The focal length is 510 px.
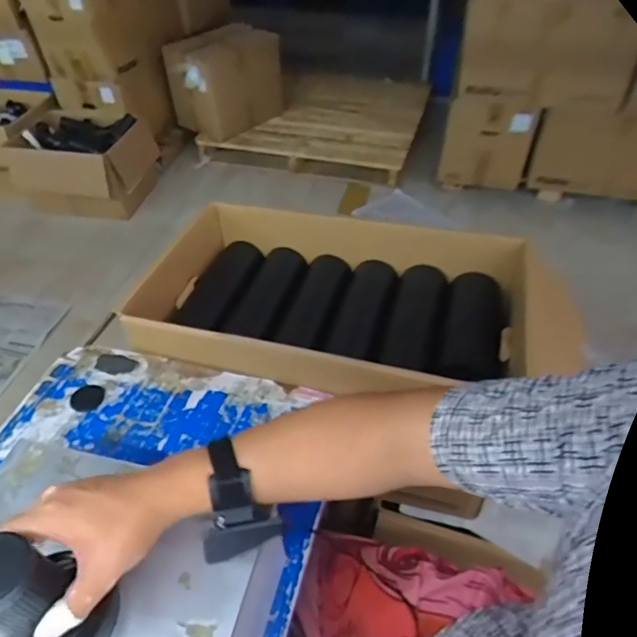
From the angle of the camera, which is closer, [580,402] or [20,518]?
[580,402]

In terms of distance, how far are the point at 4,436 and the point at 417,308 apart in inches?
31.41

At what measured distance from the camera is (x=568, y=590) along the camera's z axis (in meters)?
0.324

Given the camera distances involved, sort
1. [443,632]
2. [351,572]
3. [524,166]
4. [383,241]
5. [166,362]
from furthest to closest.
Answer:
1. [524,166]
2. [383,241]
3. [166,362]
4. [351,572]
5. [443,632]

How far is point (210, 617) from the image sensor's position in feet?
1.427

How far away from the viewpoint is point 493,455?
389mm

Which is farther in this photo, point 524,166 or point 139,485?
point 524,166

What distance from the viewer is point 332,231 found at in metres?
1.041

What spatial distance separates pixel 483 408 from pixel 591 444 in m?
0.090

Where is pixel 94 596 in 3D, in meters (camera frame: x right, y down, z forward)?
(-0.171, 0.212, 0.389)

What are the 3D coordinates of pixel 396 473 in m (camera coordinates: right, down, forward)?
(0.068, 0.134, 0.441)

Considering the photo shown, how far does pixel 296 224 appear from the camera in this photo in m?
1.055

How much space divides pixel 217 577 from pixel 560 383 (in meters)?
0.335

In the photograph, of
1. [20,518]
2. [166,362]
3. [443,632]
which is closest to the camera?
[20,518]

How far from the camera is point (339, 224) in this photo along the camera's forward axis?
102.8 cm

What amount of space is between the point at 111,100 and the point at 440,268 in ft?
7.375

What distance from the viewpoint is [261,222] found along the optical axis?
107.9 centimetres

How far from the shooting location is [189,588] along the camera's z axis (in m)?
0.451

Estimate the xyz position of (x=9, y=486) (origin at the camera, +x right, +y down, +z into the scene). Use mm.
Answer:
(-322, 175, 529)

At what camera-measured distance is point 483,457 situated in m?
0.395

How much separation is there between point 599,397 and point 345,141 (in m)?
2.649

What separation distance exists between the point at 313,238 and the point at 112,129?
197.8 cm

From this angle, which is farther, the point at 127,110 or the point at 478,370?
the point at 127,110
